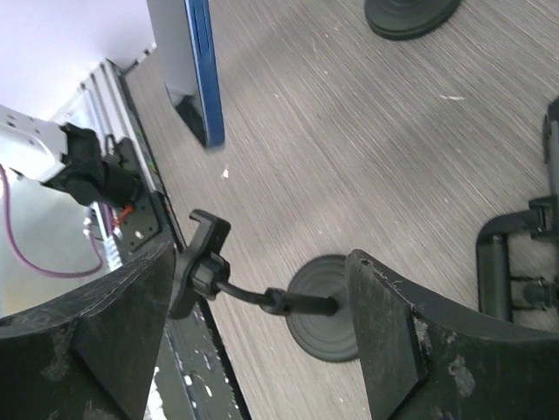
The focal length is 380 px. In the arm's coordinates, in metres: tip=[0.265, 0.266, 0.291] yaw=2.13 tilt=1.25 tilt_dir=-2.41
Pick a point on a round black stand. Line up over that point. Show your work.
Round black stand: at (401, 19)
Where the gripper would land: (389, 305)
Offset right in the image ≈ 0.051 m
Offset up in the image ≈ 0.321 m
Image right, in the arm's axes = (cos(yaw), sin(yaw)) = (cos(2.13), sin(2.13)) = (-0.531, 0.848)
Image up, in the arm's axes = (-sin(yaw), cos(yaw)) = (-0.848, -0.531)
Move = offset right × image right + offset up × image up = 0.051 × (-0.531, 0.848) + 0.321 × (-0.848, -0.531) = (-0.299, -0.127) m
Goal = tip + move = (0.265, 0.266) + (-0.299, -0.127) = (-0.034, 0.139) m
Distance to move = √((-0.299)² + (-0.127)²) = 0.325 m
Lined up to begin with (within 0.02 m)? 0.325 ≥ 0.02, so no
